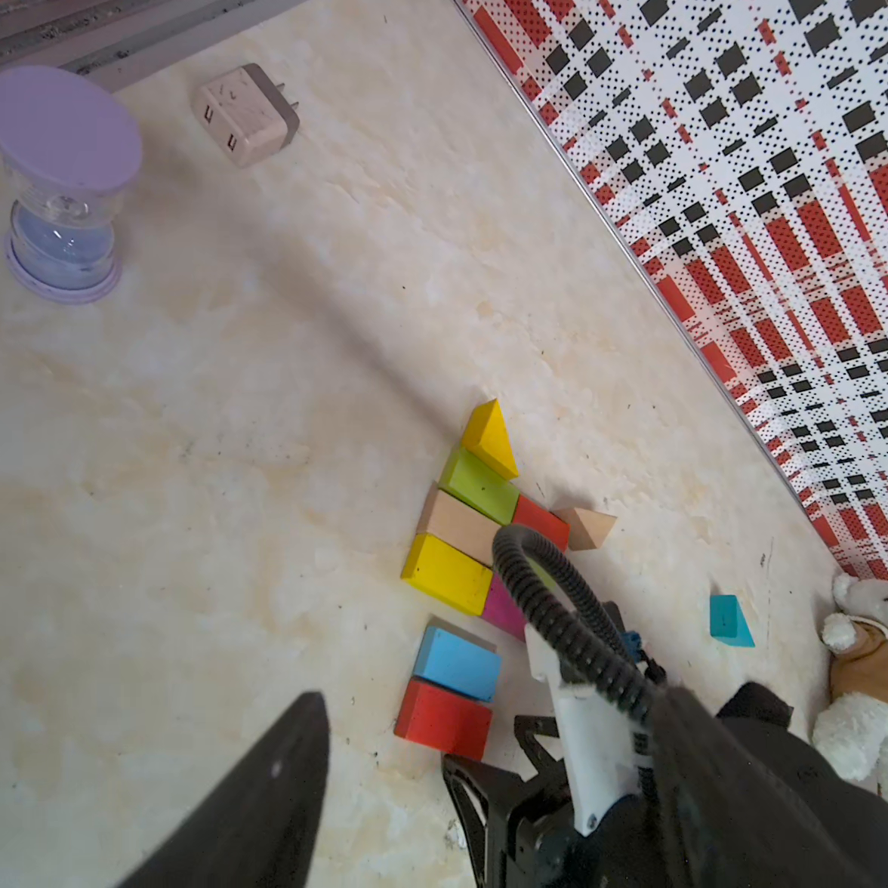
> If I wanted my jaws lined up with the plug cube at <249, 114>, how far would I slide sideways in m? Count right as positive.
-0.144
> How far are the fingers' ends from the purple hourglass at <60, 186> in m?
0.215
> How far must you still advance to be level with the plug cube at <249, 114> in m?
0.290
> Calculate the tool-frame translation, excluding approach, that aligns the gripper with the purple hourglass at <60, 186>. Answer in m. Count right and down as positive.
[-0.150, -0.079]
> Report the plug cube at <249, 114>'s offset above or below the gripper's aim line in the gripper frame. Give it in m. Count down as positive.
-0.108
